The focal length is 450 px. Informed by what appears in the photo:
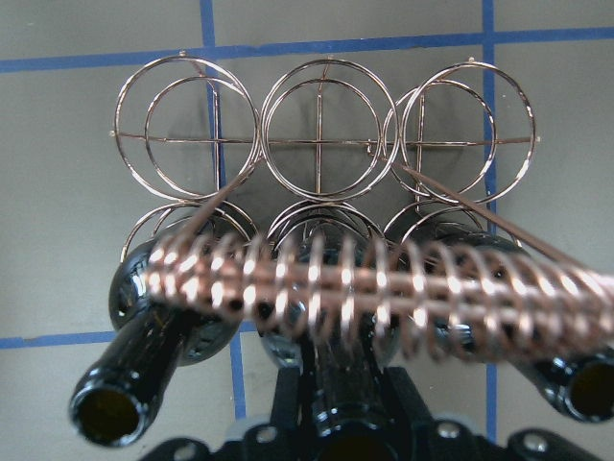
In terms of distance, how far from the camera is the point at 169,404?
410 mm

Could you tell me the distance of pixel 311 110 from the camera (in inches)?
14.84

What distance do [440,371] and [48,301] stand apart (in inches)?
14.17

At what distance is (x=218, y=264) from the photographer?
7.7 centimetres

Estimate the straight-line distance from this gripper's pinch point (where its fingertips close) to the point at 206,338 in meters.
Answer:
0.091

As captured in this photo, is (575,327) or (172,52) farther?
(172,52)

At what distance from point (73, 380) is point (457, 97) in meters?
0.422

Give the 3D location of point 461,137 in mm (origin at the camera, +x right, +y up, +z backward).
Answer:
(132, 80, -384)

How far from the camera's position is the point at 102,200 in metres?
0.383

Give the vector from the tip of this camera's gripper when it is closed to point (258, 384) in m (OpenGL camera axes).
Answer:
(-0.058, -0.084, -0.250)

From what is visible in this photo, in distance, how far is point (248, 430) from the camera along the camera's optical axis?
0.113 metres

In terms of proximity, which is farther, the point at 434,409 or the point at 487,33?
the point at 434,409

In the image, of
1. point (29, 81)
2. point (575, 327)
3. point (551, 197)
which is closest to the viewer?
point (575, 327)

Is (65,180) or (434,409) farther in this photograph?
(434,409)

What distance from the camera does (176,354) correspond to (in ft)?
0.570

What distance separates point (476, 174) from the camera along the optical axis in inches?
15.32

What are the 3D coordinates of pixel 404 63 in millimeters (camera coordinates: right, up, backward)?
(80, 140, -375)

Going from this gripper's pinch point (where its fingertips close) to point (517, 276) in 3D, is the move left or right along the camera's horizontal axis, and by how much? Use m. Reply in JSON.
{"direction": "right", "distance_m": 0.044}

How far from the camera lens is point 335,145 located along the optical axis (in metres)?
0.381

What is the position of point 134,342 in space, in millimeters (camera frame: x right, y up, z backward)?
(-63, -40, -161)

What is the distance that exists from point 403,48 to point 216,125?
0.169 m

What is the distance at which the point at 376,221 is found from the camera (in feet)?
1.276

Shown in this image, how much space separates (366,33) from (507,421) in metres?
0.378

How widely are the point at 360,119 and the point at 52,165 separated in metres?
0.264

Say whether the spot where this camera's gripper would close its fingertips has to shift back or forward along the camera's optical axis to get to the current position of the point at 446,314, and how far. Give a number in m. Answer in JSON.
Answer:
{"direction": "back", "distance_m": 0.048}

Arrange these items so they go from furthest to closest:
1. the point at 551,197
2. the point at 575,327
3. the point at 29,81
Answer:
the point at 551,197, the point at 29,81, the point at 575,327

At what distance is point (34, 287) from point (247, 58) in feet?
0.892
